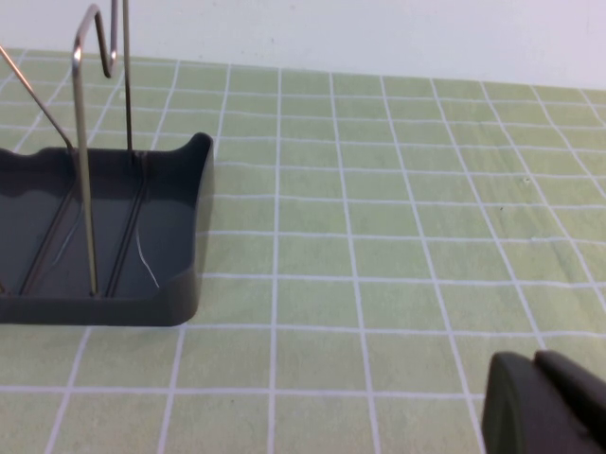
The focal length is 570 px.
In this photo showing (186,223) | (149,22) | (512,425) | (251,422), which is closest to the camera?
(512,425)

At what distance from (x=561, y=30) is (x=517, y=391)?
1.780ft

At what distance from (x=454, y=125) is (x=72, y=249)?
0.333 m

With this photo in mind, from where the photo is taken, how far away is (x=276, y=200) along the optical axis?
1.339 feet

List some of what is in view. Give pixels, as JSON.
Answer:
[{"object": "rack", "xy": [170, 275]}]

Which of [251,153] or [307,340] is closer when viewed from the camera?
[307,340]

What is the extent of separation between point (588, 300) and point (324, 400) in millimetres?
189

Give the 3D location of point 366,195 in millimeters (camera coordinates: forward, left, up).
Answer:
(424, -49, 33)

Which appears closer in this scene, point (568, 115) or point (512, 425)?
point (512, 425)

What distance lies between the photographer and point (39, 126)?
45.2 cm

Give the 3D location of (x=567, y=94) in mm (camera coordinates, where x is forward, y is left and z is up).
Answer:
(575, -265, 145)

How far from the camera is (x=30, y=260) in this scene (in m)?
0.345

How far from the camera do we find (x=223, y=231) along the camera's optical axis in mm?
379

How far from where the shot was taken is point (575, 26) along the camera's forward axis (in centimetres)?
54.2

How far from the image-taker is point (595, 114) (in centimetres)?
54.8

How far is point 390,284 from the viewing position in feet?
1.176

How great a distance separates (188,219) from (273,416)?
155mm

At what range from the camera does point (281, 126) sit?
48.3cm
